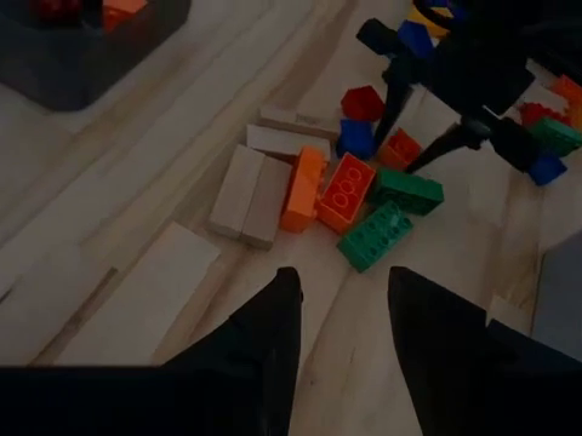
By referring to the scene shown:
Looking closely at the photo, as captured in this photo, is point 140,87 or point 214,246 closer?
point 214,246

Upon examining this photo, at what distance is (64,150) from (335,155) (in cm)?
22.2

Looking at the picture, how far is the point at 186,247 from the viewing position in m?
0.290

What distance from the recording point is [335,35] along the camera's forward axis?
456mm

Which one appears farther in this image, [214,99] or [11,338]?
[214,99]

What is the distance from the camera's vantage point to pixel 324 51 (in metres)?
0.437

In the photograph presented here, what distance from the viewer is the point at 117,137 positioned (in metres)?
0.312

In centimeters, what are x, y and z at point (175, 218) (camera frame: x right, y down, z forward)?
(-8.6, 0.1, 29.7)

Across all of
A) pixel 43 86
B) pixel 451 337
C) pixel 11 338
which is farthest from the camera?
pixel 43 86

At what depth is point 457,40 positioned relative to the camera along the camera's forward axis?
0.301m

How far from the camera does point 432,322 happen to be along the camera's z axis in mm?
75

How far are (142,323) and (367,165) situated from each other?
0.794 ft

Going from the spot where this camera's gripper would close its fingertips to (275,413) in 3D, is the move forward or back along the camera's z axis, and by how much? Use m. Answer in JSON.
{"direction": "back", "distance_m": 0.037}

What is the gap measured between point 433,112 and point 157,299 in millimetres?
363

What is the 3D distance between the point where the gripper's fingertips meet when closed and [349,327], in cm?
20.5

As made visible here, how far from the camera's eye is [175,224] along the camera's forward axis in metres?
0.295

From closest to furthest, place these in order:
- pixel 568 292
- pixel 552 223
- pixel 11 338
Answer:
pixel 11 338
pixel 568 292
pixel 552 223

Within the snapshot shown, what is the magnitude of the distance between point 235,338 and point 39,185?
271 millimetres

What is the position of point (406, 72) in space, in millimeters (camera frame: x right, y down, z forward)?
(100, -126, 333)

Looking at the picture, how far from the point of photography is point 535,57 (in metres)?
0.589

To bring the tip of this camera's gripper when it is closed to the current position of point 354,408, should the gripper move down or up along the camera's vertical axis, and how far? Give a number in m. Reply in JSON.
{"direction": "down", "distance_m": 0.116}

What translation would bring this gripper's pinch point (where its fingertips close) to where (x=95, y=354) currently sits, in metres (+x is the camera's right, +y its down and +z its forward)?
(-0.135, 0.063, 0.135)

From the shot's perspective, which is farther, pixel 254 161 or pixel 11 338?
pixel 254 161

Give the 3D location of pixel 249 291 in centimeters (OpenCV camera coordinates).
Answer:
(-3.0, 5.4, 29.0)

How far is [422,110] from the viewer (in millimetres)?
446

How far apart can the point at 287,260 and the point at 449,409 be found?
0.799 ft

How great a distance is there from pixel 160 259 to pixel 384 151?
229mm
